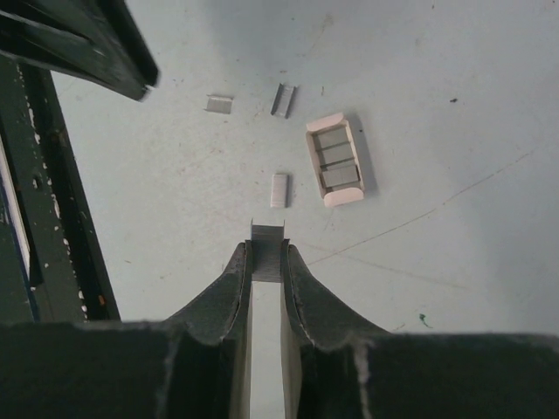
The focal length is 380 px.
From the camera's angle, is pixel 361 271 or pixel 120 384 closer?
pixel 120 384

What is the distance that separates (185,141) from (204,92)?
46 millimetres

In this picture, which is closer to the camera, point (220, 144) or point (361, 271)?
point (361, 271)

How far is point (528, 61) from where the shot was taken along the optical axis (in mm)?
257

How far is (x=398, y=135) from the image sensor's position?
27.9cm

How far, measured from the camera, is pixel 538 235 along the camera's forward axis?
253 mm

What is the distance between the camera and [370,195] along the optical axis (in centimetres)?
28.4

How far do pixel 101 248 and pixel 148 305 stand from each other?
73 millimetres

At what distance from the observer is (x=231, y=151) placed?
316 millimetres

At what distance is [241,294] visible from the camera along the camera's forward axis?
0.303 ft

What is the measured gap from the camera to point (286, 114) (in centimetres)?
30.2

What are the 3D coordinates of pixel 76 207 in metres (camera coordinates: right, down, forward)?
(-0.202, -0.002, 0.369)

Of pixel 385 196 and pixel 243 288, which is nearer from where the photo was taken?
pixel 243 288

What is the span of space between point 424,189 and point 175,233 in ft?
0.675

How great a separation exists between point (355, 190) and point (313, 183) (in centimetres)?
3.5

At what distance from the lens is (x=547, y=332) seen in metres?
0.250

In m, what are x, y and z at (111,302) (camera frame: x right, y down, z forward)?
(-0.162, 0.089, 0.357)
